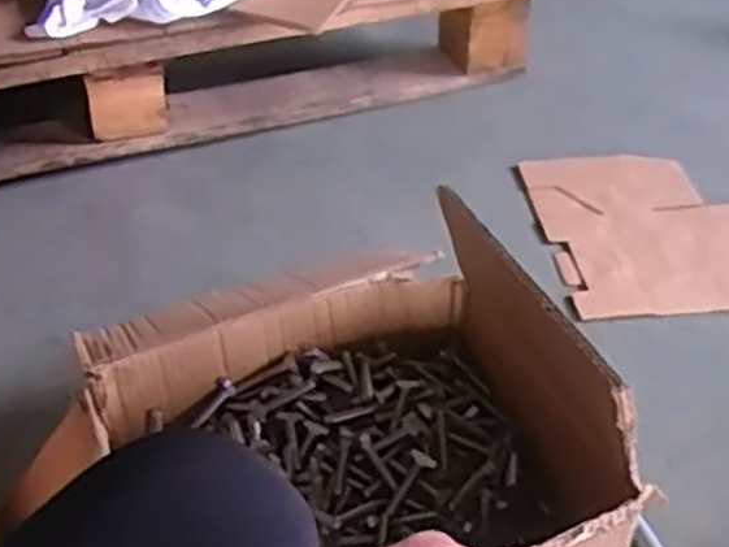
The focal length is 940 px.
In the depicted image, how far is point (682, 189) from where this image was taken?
1.164 m

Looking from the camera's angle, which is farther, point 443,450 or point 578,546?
point 443,450

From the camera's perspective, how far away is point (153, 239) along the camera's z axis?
1.064m

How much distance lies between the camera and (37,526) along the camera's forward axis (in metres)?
0.372

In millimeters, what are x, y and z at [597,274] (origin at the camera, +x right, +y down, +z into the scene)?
(250, -1, 1049)

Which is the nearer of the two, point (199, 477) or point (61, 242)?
point (199, 477)

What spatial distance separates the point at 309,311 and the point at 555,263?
38.2 centimetres

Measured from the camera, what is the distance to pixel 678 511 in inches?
32.84

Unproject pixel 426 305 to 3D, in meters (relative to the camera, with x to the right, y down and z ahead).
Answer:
(0.052, 0.026, 0.819)

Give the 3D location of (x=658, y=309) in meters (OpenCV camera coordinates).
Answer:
(0.304, 0.035, 1.018)

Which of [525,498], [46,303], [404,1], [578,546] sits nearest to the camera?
[578,546]

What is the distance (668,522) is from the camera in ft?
2.710

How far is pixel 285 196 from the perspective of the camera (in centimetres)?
112.4

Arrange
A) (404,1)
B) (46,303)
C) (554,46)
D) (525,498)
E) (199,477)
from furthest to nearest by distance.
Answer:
(554,46) → (404,1) → (46,303) → (525,498) → (199,477)

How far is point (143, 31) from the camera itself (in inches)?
41.61

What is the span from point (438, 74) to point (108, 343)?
2.273 feet

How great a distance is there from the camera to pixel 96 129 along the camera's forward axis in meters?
1.125

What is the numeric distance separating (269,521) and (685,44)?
3.971 ft

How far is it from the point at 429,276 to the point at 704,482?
29.8 cm

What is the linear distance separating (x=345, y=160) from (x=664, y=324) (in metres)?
0.415

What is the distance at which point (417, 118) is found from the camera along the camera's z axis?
4.044ft

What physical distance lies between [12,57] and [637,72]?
828 mm

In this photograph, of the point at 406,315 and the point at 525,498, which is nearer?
the point at 525,498
